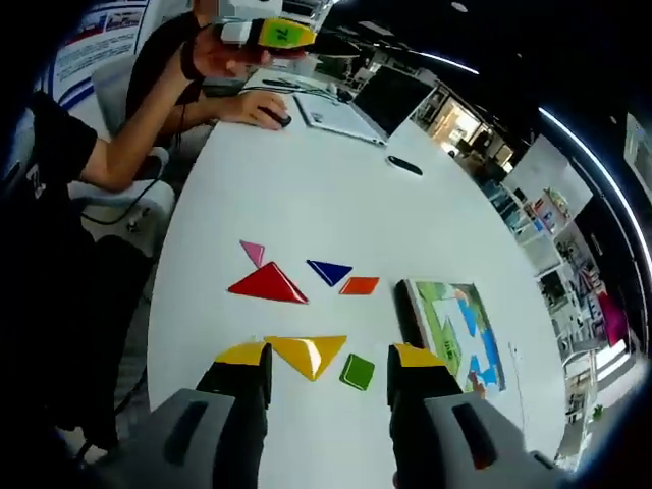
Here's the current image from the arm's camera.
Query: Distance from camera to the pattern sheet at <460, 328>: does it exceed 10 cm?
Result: Yep
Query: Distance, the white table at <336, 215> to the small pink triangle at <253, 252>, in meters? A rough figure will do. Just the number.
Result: 0.14
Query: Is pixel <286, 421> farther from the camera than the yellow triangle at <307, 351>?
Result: Nope
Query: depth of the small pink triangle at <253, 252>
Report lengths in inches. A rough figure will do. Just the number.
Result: 9
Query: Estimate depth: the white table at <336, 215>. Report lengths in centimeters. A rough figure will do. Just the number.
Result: 32
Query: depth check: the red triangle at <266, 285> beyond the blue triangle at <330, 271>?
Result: Nope
